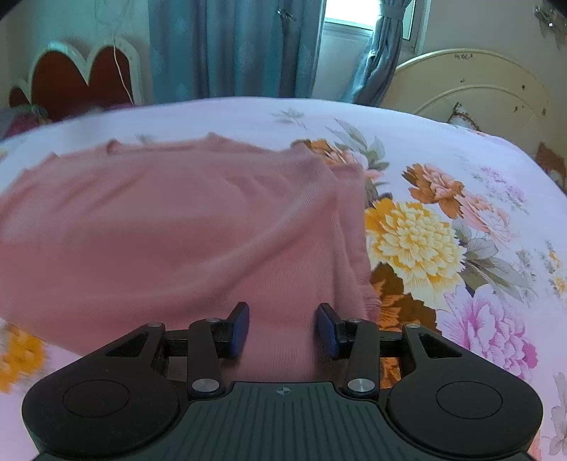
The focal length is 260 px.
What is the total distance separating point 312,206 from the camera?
0.755 feet

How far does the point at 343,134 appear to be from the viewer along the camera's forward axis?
365 mm

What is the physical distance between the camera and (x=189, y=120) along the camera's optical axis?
385 millimetres

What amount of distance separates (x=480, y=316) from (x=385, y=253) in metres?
0.103

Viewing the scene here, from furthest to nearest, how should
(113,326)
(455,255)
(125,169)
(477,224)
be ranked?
(125,169), (477,224), (455,255), (113,326)

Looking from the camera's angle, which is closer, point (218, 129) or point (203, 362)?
point (203, 362)

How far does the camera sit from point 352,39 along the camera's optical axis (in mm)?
983

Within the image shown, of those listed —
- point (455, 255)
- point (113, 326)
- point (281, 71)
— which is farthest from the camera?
point (281, 71)

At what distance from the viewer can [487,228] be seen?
0.242 meters

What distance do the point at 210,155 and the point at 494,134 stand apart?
166.3 centimetres

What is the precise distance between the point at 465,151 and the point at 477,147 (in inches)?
3.14

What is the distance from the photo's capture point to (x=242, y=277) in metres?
0.178

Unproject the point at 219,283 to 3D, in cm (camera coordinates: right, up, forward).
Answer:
(-4.0, -2.7, 17.2)

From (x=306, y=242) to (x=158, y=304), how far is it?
11.7 centimetres

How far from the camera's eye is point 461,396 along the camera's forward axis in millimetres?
44

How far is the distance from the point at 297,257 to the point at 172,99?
1.349 m

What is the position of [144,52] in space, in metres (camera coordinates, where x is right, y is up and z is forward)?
(-0.728, 1.034, 1.016)

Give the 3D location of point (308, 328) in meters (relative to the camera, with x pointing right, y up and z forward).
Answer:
(0.017, -0.049, 0.144)

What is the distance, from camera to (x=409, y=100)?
3.598ft

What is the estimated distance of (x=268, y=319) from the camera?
0.518 feet

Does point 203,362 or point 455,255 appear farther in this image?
point 455,255

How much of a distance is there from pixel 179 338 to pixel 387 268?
6.75 inches

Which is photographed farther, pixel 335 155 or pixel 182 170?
pixel 335 155
